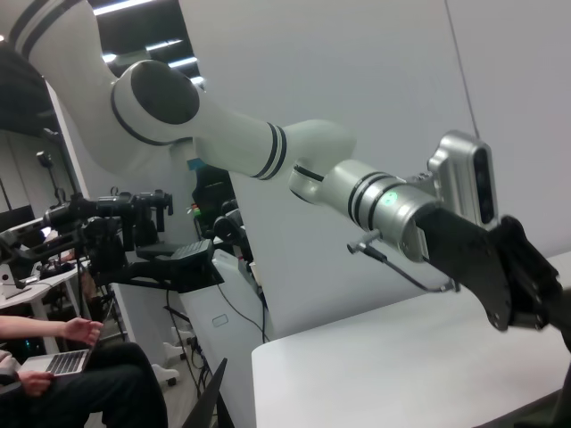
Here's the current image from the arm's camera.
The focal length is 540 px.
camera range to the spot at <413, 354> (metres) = 0.65
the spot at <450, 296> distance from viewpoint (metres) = 0.83
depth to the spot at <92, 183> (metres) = 3.40
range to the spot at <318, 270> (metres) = 0.89
